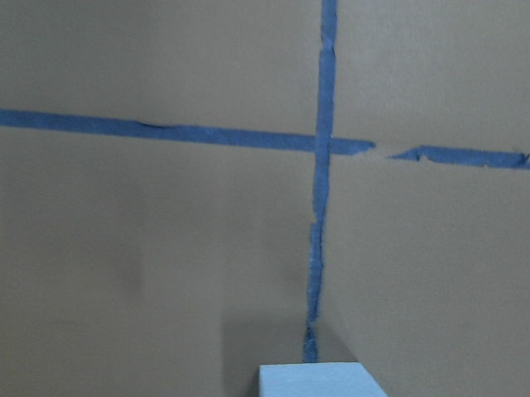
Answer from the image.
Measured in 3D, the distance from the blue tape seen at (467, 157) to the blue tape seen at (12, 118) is 0.275m.
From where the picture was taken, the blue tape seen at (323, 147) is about 0.234m away.
